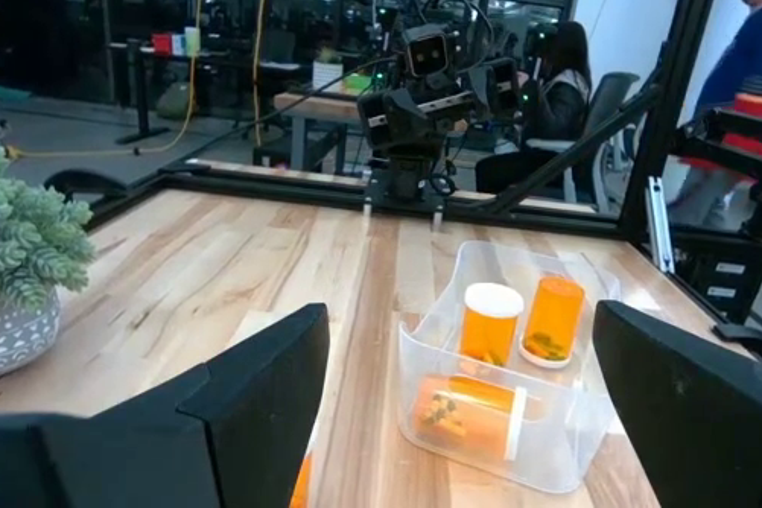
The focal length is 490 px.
Based on the photo, the length of the bottle seen at (545,342) is estimated at 8.1 cm.
A gripper closing on the bottle seen at (545,342) needs an opening of about 3.9 cm.
Between the bottle seen at (545,342) and the plant seen at (11,244), the distance is 39.3 cm.
